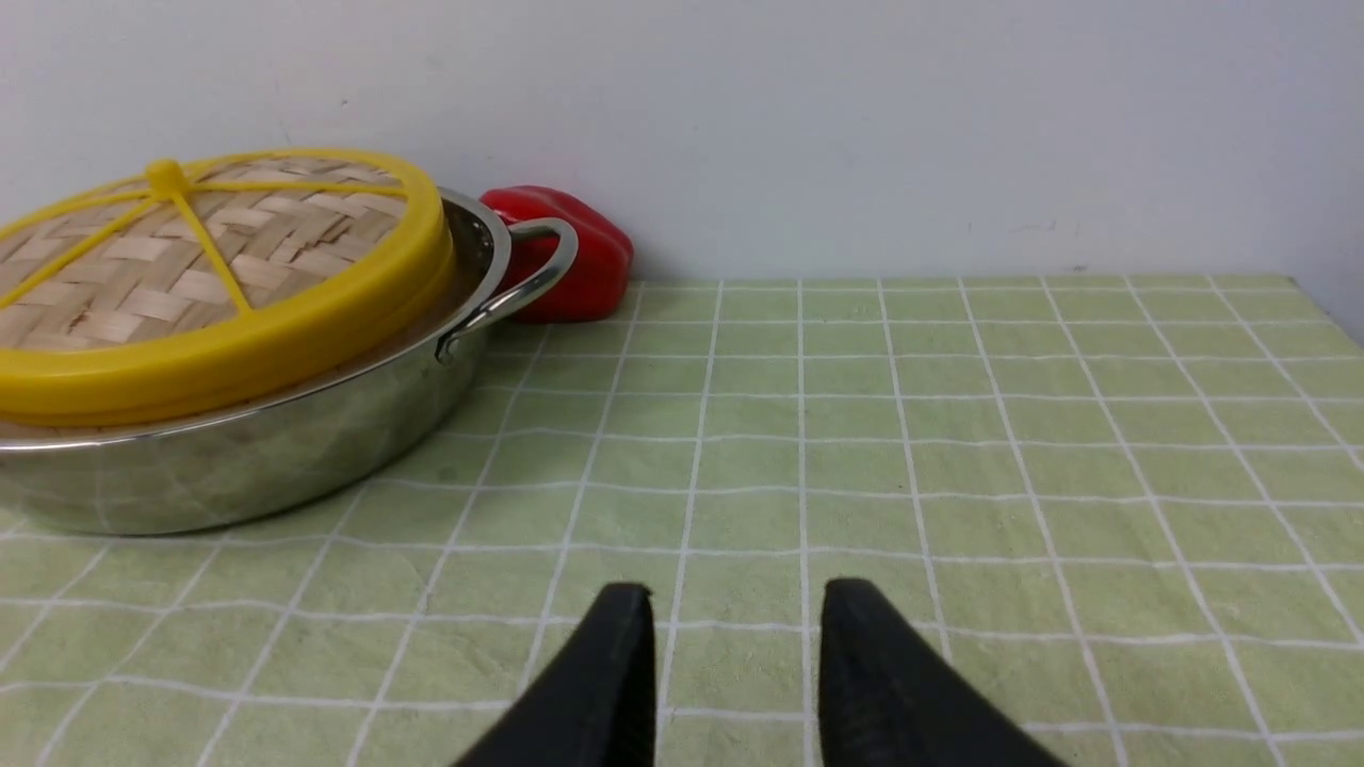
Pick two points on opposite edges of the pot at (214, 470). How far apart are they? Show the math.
Actual span ≈ 24.9 cm
Opposite edges: (42, 522), (576, 246)
Span in pixels = √((576 − 42)² + (522 − 246)²) = 601 px
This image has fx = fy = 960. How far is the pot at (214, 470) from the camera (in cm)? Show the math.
Depth = focal length × actual span ÷ span in pixels = 960 × 24.9 ÷ 601 = 39.8 cm
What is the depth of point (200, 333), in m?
0.362
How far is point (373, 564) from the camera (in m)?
0.388
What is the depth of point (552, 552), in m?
0.390
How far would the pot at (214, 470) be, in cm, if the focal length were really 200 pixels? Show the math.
Depth = focal length × actual span ÷ span in pixels = 200 × 24.9 ÷ 601 = 8.3 cm
